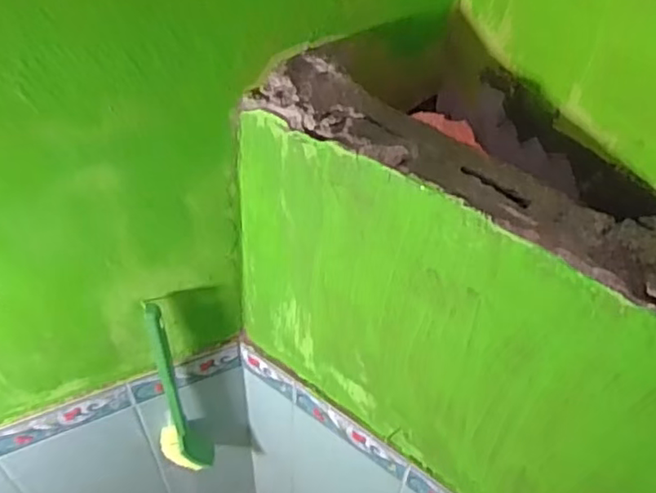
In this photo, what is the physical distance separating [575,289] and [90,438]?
2.653ft

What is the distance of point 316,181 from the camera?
0.64 meters

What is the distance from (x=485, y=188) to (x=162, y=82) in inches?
12.36

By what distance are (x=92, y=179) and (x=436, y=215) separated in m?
0.35

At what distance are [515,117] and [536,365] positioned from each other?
0.851 ft

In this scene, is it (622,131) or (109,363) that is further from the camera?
(109,363)

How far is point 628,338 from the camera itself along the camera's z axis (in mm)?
493

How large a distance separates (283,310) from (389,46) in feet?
1.22

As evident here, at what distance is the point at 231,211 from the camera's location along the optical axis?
0.76 meters

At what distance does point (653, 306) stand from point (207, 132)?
0.45m

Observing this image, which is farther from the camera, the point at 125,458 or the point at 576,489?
the point at 125,458

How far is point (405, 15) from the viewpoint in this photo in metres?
0.65

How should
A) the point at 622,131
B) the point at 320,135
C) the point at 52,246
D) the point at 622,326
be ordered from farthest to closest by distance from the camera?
the point at 52,246 > the point at 320,135 > the point at 622,131 > the point at 622,326

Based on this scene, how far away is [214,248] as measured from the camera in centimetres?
80.0

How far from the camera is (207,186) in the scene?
28.16 inches

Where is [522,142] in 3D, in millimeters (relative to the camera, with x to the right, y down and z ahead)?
(207, -111, 667)

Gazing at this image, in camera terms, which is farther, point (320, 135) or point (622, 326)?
point (320, 135)

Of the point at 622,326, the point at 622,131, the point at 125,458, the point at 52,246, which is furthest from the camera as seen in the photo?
the point at 125,458

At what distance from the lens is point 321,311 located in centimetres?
78.7

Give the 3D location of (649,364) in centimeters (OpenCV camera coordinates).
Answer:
(25.4, 9.3, 49.5)

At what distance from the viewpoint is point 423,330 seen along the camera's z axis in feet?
2.19

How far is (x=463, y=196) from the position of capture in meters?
0.53

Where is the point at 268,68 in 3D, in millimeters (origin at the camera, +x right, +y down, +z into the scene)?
(-60, -179, 630)
